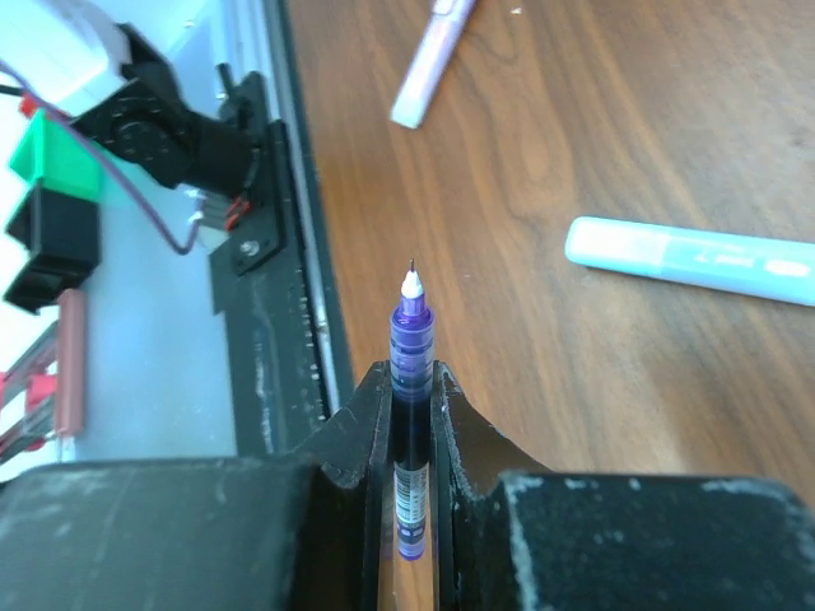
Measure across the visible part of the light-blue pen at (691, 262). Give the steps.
True size ≈ 2.3 cm
Opposite edges: (688, 283), (697, 230)
Apparent size = √((697 − 688)² + (283 − 230)²) = 54 px
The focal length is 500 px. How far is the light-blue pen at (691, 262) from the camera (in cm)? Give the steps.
Distance = focal length × true size ÷ apparent size = 500 × 2.3 ÷ 54 = 21.3 cm
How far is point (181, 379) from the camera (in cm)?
50.6
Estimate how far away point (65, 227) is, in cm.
66.8
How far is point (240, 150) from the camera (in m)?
0.43
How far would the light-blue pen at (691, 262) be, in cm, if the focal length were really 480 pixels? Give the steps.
Distance = focal length × true size ÷ apparent size = 480 × 2.3 ÷ 54 = 20.4 cm
